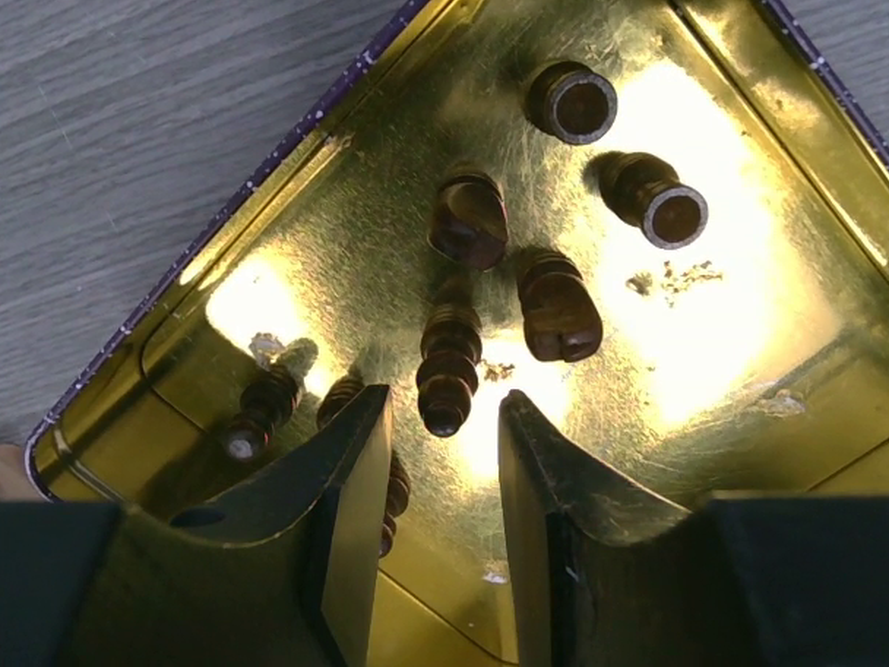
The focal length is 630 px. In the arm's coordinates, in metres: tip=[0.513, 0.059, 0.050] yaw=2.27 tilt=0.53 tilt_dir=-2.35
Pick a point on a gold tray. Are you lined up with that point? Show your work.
Gold tray: at (810, 366)
Spot straight below the gripper: (440, 400)
Gap right in the picture ≈ 0.100 m
Gap up in the picture ≈ -0.002 m
Picture right, in the arm's axes = (cos(yaw), sin(yaw)) = (cos(2.27), sin(2.27)) = (-0.644, 0.765)
Picture up, in the arm's axes = (-sin(yaw), cos(yaw)) = (-0.765, -0.644)
Move = gap right × picture right + gap up × picture up = 0.100 × (-0.644, 0.765) + (-0.002) × (-0.765, -0.644) = (-0.063, 0.078) m
Goal = tip + move = (0.513, 0.059) + (-0.063, 0.078) = (0.450, 0.137) m
Distance to move = √((-0.063)² + 0.078²) = 0.100 m
Lined up (within 0.02 m)? 0.100 ≥ 0.02, so no
